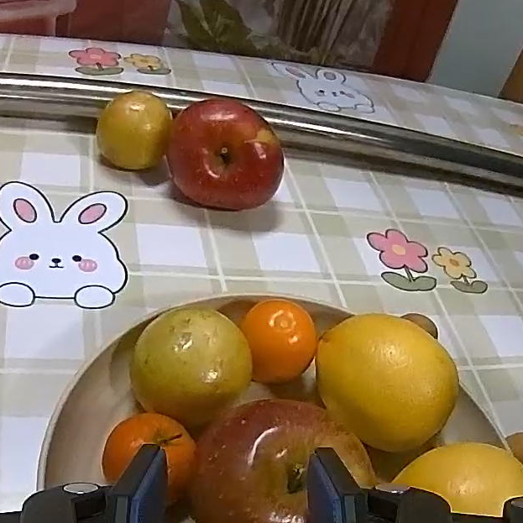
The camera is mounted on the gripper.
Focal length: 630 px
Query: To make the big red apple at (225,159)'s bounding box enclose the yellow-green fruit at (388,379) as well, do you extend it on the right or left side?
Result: right
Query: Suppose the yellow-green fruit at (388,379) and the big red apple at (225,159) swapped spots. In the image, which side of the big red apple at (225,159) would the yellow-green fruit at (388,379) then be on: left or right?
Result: left
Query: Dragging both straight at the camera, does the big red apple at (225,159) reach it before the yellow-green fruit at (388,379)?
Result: no
